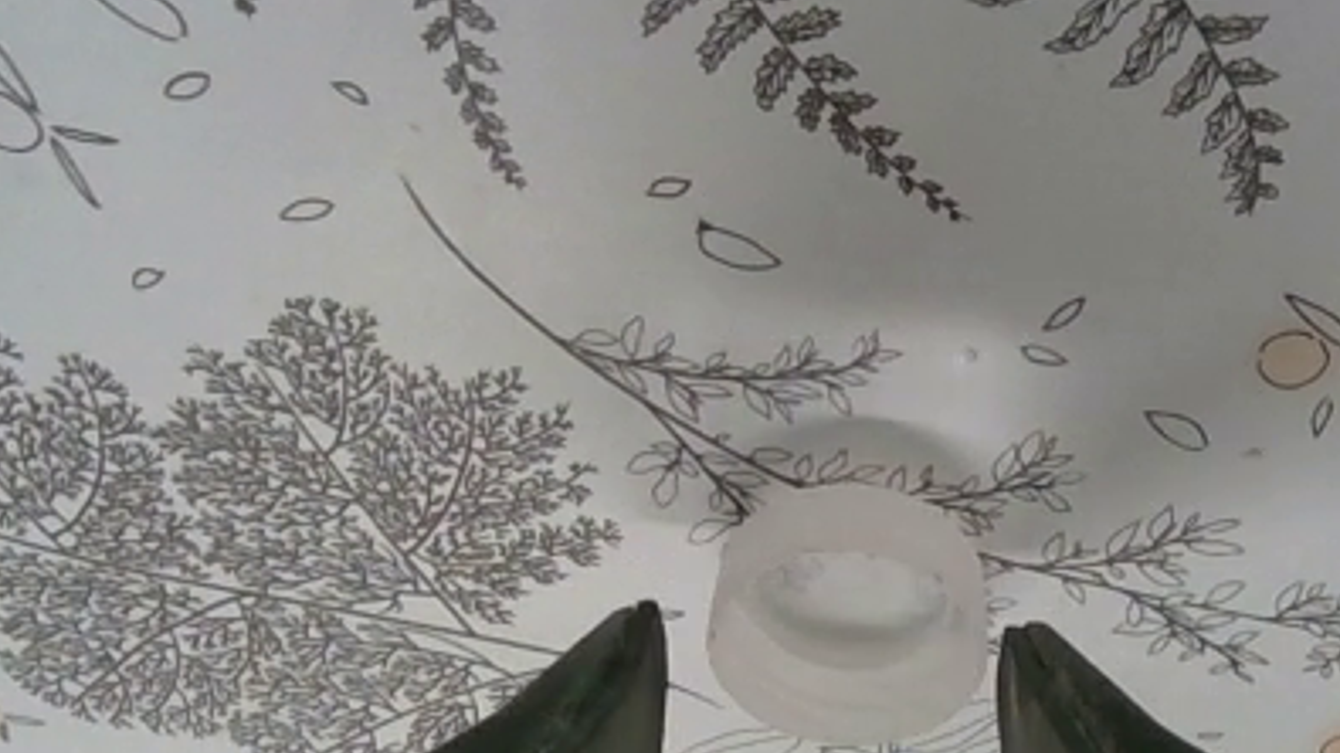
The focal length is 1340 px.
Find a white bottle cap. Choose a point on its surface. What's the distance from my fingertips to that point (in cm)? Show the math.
Where the fingertips would meet: at (829, 641), depth ≈ 14.9 cm
White bottle cap: at (849, 612), depth ≈ 16.0 cm
Ahead = object depth - fingertip depth = 16.0 - 14.9 = 1.1 cm
Right of the fingertips ≈ 0.2 cm
Down from the fingertips ≈ -0.2 cm
Straight-line distance = √(ahead² + right² + down²) = √(1.1² + 0.2² + (-0.2)²) = 1.1 cm
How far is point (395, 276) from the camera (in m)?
0.139
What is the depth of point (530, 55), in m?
0.123
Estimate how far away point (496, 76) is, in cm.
12.4
